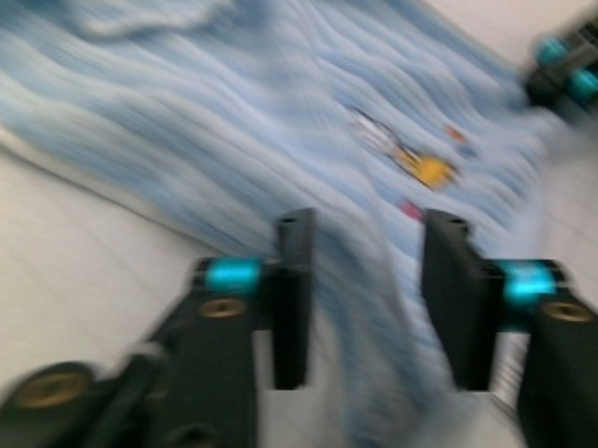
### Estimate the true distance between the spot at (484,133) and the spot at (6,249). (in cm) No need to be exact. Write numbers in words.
twenty-one centimetres

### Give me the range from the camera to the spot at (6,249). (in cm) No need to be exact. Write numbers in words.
fourteen centimetres

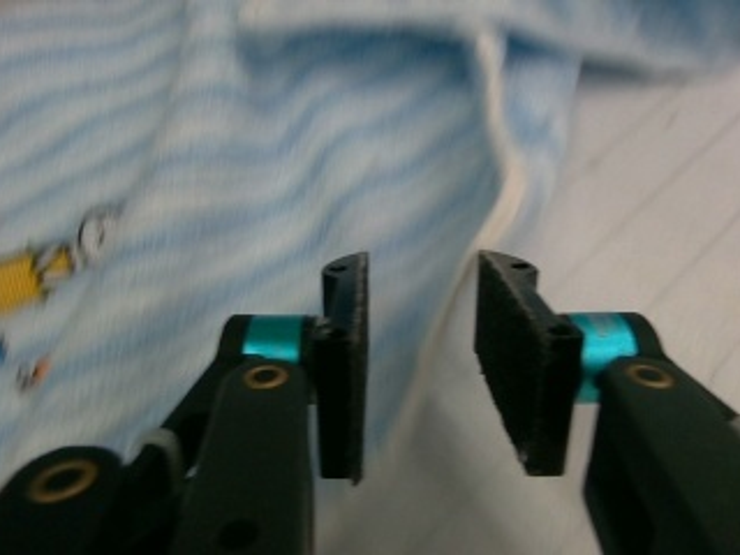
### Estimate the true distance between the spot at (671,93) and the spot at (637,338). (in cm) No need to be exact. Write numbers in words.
thirteen centimetres

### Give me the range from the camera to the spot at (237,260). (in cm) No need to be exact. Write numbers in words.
fourteen centimetres

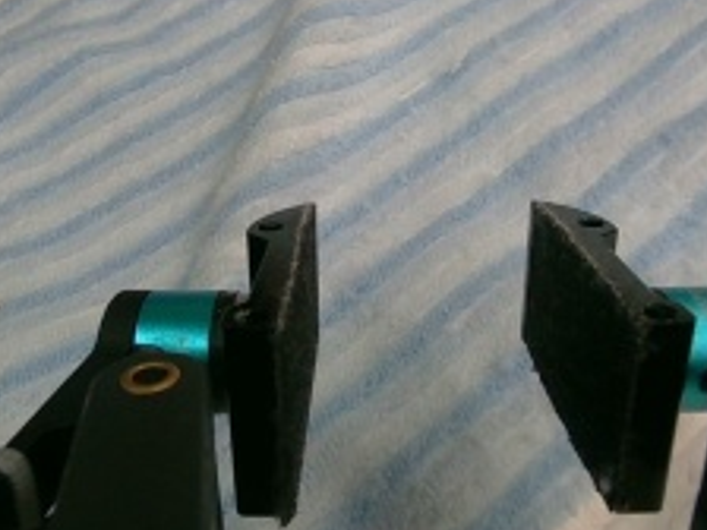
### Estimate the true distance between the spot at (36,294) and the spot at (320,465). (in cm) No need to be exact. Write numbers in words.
eight centimetres

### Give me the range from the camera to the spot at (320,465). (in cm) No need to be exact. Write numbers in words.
fourteen centimetres

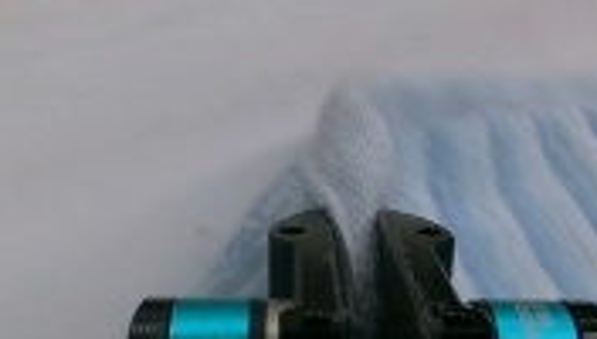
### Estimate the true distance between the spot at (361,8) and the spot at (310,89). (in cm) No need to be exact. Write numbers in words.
four centimetres

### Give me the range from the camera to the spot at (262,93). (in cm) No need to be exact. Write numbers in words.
nineteen centimetres

